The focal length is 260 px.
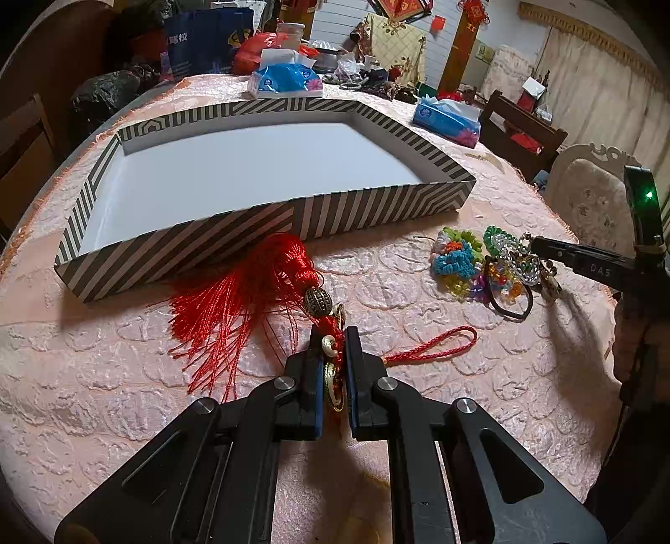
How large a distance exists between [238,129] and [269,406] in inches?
12.31

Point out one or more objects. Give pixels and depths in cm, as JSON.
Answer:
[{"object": "red tassel charm", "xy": [251, 293], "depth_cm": 13.6}, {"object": "striped box", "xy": [260, 234], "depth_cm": 14.1}]

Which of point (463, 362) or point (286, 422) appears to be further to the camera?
point (463, 362)

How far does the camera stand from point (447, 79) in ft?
8.00

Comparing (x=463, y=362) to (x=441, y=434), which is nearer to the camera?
(x=441, y=434)

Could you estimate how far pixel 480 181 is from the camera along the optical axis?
0.31 metres

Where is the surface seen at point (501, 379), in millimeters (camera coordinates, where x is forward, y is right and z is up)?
(126, 107, -66)

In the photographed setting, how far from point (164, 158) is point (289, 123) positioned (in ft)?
0.56

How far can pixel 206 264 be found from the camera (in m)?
0.14

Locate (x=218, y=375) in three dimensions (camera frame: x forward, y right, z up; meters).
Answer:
(0.106, -0.052, -0.048)

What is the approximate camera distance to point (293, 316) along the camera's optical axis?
0.13m

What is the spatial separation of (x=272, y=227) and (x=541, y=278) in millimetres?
247

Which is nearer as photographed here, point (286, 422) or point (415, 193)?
point (286, 422)

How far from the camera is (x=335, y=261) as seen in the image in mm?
162

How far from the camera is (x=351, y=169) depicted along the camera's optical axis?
9.37 inches

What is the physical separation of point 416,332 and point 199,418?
4.70 inches

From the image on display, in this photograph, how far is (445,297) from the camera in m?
0.16

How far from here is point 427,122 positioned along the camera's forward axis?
40.6cm
